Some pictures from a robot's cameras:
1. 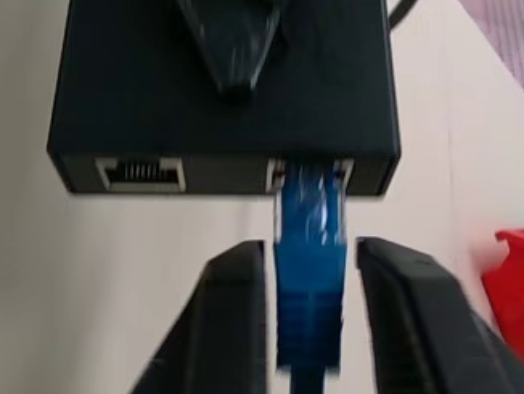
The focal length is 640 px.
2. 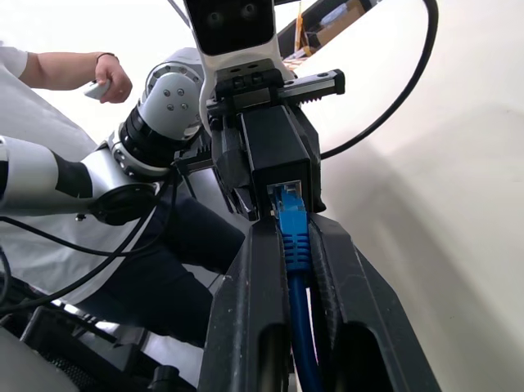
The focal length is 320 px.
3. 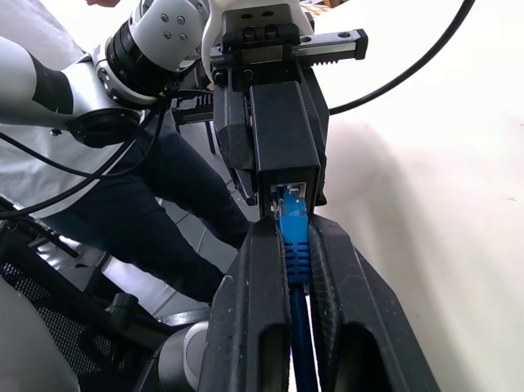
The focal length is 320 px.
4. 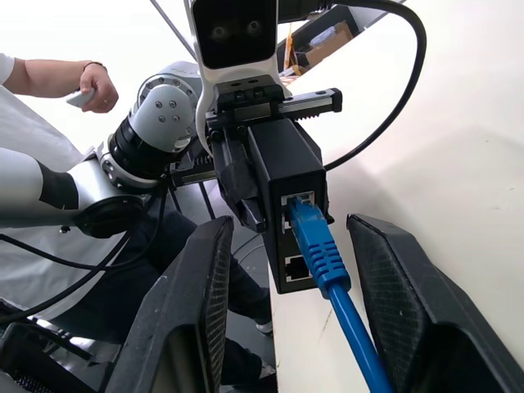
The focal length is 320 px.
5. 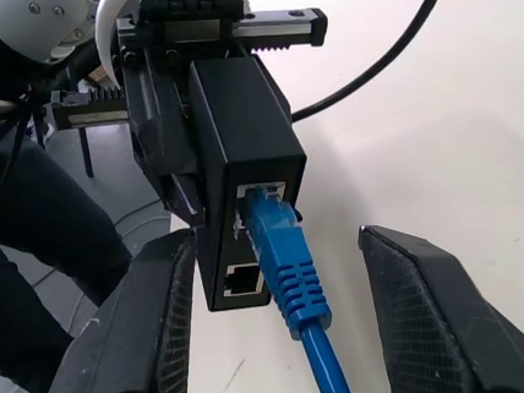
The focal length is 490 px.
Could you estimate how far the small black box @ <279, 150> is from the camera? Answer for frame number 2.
Its depth is about 11.4 cm.
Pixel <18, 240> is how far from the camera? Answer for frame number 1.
19.0 cm.
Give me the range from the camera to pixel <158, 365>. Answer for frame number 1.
It's about 7.2 cm away.
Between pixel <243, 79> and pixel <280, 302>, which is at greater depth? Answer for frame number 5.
Pixel <243, 79> is farther.
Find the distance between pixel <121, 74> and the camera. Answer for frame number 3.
Depth: 25.8 cm.
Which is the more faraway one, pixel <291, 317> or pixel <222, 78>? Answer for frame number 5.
I think pixel <222, 78>.
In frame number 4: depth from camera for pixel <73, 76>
The depth is 73.1 cm.
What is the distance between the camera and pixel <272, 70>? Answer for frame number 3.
13.9 cm.
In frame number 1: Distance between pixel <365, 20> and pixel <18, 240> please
12.7 cm or so.
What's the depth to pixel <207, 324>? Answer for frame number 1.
It's roughly 7.3 cm from the lens.
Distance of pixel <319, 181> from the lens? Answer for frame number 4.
About 11.8 cm.
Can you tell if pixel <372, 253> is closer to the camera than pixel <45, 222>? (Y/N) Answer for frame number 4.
Y
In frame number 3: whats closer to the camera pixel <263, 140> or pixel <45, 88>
That would be pixel <263, 140>.
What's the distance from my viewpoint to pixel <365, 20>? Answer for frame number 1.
11.5 cm.
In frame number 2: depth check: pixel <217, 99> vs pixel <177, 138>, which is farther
Pixel <177, 138>, by depth.
